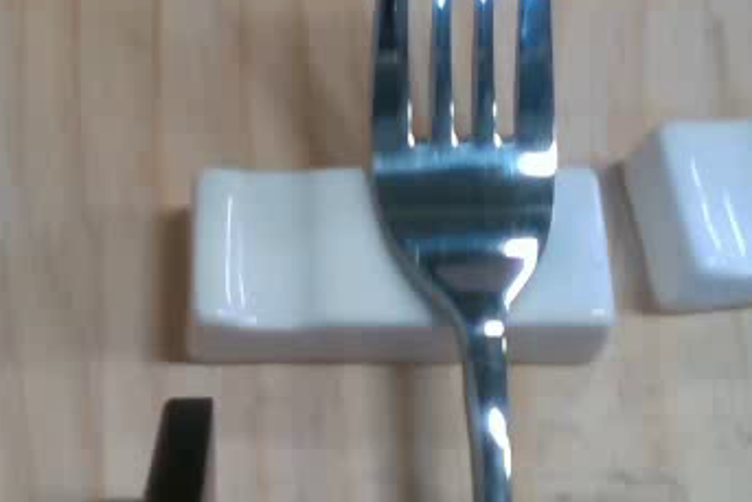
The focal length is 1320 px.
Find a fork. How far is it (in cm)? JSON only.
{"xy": [463, 204], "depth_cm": 23.0}
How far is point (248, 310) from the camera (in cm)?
22.8
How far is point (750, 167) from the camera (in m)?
0.242
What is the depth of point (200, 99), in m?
0.264
